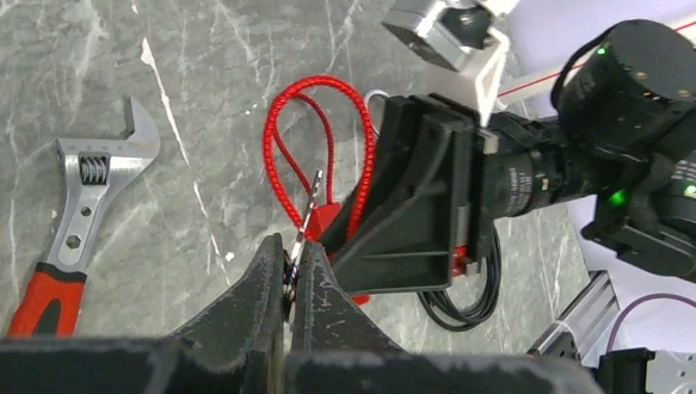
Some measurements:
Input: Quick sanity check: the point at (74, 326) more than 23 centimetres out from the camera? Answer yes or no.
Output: Yes.
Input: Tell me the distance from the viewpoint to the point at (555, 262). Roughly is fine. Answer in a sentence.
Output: The camera sees the point at (555, 262) at a depth of 76 centimetres.
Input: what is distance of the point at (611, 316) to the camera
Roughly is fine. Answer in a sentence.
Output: The camera sees the point at (611, 316) at a depth of 85 centimetres.
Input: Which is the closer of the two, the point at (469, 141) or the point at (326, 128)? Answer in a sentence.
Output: Of the point at (469, 141) and the point at (326, 128), the one in front from the camera's view is the point at (469, 141).
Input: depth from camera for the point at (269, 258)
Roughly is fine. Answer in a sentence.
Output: The camera is separated from the point at (269, 258) by 12 centimetres.
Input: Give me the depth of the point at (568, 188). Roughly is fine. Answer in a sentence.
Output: The z-distance from the camera to the point at (568, 188) is 32 centimetres.
